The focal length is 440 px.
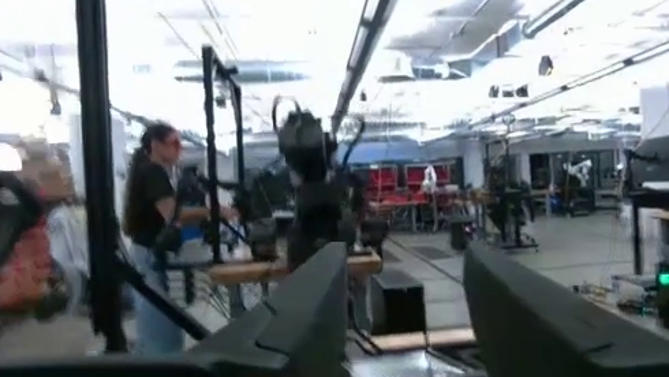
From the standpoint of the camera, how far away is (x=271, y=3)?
14.258 ft

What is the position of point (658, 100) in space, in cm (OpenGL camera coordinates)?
(318.1, 86.5, -406.4)

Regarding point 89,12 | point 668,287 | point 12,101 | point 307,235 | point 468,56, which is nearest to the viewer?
point 307,235

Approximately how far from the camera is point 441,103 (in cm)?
573.6

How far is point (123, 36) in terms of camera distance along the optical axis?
473.8 cm

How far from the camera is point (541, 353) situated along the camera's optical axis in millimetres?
68

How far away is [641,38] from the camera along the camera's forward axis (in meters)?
4.859

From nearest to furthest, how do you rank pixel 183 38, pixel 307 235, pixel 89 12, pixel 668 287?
pixel 307 235, pixel 89 12, pixel 668 287, pixel 183 38

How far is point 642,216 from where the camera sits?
3.579 metres

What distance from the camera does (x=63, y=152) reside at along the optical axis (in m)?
4.017

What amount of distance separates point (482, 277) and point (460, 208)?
19.121 ft

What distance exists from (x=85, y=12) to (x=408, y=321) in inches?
85.32

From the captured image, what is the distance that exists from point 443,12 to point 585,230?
3.311m

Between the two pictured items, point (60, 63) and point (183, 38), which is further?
point (183, 38)

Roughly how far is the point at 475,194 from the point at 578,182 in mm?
1358

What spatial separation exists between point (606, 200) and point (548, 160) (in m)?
0.910

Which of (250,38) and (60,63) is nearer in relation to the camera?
(60,63)

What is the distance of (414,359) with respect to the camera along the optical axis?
0.644 metres

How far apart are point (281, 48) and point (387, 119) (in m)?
1.588

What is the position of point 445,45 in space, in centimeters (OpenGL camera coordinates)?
(142.3, 181.5, -553.0)

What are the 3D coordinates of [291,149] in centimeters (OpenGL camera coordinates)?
(-5.3, 4.9, -56.6)

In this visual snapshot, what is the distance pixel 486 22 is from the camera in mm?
4929

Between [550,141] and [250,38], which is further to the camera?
[550,141]
